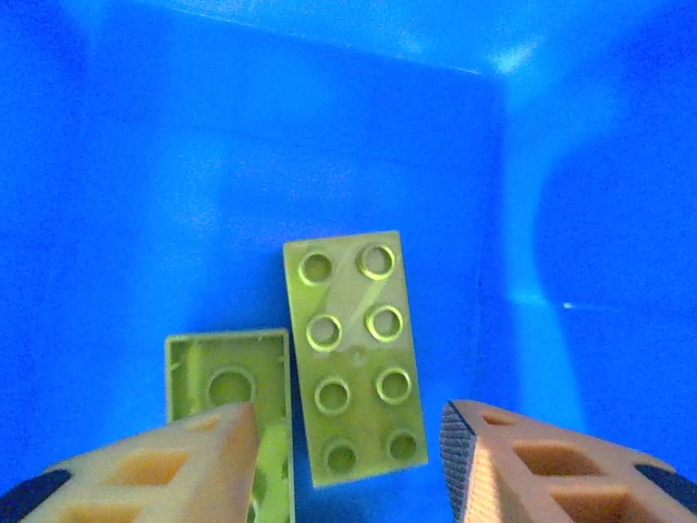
Is the lime-green lego brick located at (216, 369) right of the gripper or left of it?
[1] right
[2] left
2
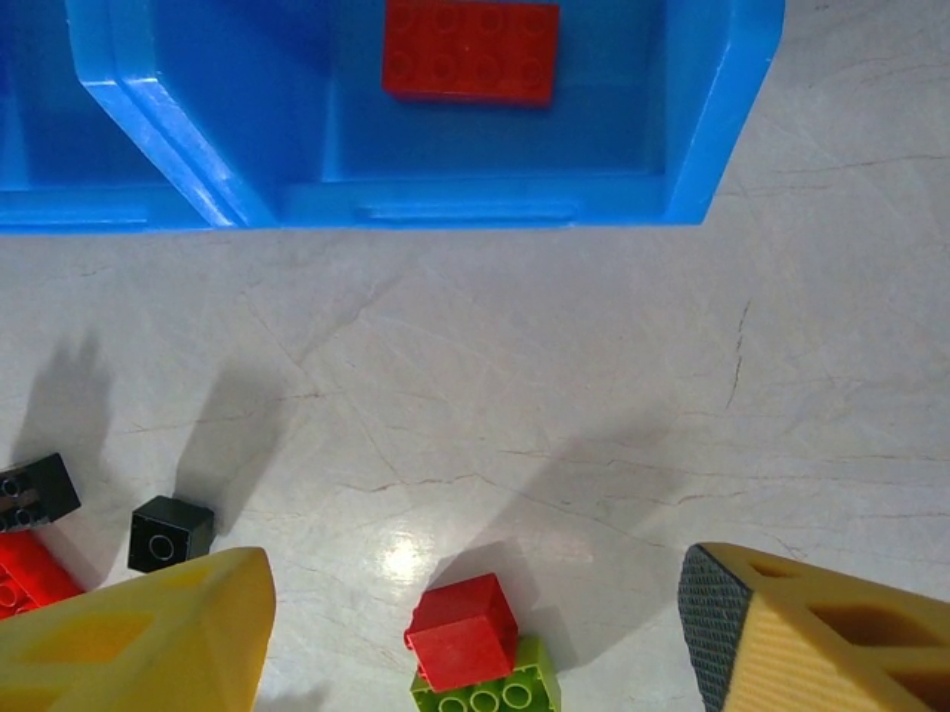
Is the black cube located at (172, 530) right of the gripper or left of it?
[1] left
[2] right
1
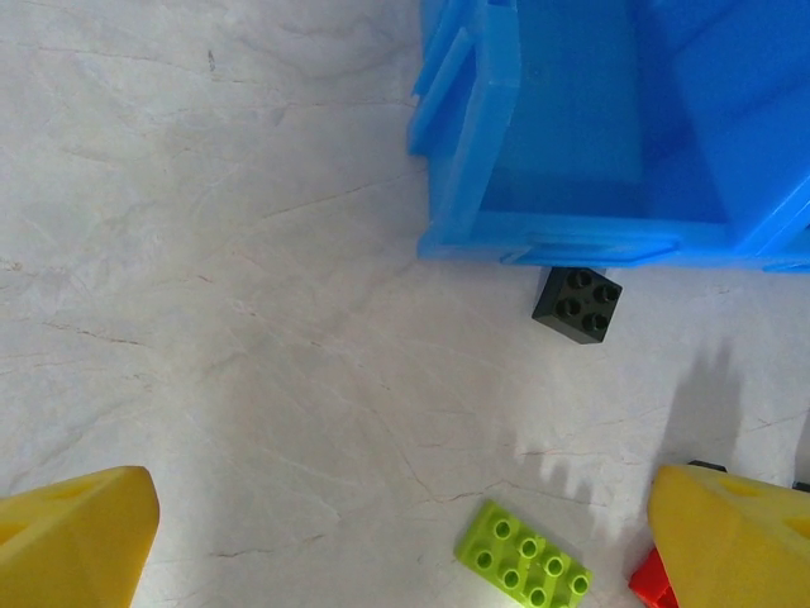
Is the lime-green brick located at (501, 550) right of the gripper or left of it?
[1] right
[2] left
1
